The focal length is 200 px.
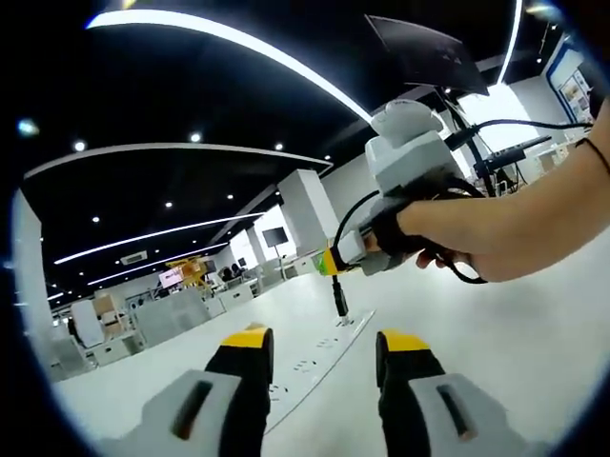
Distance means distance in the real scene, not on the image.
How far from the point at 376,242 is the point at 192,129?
9.521ft

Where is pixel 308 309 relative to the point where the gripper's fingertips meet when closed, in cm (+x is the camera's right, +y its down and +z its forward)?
(-2.0, 9.5, 24.5)

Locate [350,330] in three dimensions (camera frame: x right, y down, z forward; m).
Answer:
(0.036, 0.116, 0.220)

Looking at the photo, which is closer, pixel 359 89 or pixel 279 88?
pixel 279 88

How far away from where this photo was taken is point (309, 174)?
4.416m

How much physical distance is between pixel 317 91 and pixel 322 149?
1.818 m

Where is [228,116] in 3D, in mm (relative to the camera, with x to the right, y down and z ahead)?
(-1232, -1584, 2168)

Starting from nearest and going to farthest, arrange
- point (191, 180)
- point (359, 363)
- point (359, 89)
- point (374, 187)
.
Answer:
point (359, 363)
point (359, 89)
point (191, 180)
point (374, 187)

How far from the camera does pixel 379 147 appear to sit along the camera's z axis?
0.157 m

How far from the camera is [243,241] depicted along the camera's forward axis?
5.371 metres

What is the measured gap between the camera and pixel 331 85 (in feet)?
6.314

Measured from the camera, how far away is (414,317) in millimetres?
187

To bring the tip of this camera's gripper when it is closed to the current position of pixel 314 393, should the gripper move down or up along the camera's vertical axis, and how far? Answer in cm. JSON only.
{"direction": "down", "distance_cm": 7.9}

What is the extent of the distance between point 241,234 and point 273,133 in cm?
327.3

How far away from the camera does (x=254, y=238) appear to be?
5.395 meters

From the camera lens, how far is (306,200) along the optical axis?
13.615ft

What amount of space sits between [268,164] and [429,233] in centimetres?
408.3

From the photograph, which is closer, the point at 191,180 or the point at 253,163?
the point at 191,180

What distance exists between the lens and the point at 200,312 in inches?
37.55

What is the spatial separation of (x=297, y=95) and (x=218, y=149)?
144.7 cm

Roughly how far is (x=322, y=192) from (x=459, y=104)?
381.4cm

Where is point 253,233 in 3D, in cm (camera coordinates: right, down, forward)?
(-186.1, -1.7, 541.0)

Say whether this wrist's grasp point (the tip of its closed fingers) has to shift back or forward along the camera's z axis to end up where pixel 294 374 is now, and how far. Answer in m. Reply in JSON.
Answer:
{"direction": "forward", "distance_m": 0.038}

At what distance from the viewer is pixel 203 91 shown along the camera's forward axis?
1.565m

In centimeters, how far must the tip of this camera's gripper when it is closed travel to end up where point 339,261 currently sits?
8.2

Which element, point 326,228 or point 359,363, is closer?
point 359,363

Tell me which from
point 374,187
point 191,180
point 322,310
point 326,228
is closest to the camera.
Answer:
point 322,310
